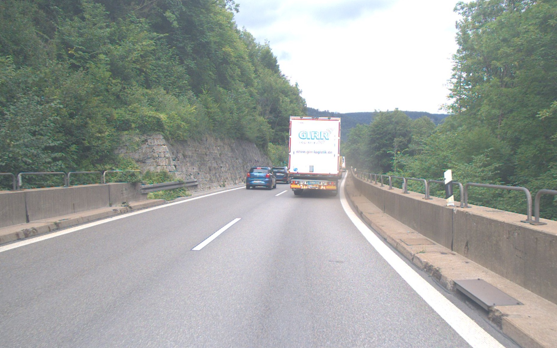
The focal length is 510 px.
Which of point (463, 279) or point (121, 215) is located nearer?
point (463, 279)

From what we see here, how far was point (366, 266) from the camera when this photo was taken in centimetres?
832

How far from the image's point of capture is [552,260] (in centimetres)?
537

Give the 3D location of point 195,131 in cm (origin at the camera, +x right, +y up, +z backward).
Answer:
(-532, 260, -3289)

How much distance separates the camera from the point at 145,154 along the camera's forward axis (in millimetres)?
25879

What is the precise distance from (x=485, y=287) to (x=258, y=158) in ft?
161

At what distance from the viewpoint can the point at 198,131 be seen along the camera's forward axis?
33623 millimetres

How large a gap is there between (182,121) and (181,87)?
6.37m

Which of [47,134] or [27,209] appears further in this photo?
[47,134]

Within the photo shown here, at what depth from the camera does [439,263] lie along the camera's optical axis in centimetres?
771

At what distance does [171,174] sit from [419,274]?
20218mm

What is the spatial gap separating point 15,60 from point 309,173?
14.1 metres

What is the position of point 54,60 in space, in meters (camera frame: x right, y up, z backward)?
(-10.50, 5.09, -24.20)

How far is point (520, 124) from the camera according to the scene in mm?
24246

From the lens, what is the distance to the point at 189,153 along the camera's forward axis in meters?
30.4

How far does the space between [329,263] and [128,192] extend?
1177cm

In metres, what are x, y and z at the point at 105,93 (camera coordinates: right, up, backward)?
(-8.80, 3.93, -26.17)

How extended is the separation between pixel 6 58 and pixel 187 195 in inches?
382

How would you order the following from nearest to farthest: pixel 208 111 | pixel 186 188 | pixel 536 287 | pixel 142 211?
pixel 536 287 < pixel 142 211 < pixel 186 188 < pixel 208 111

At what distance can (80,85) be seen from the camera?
2226 centimetres

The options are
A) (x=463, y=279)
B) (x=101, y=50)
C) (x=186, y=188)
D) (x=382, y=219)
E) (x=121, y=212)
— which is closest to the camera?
(x=463, y=279)

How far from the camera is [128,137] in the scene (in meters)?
24.3
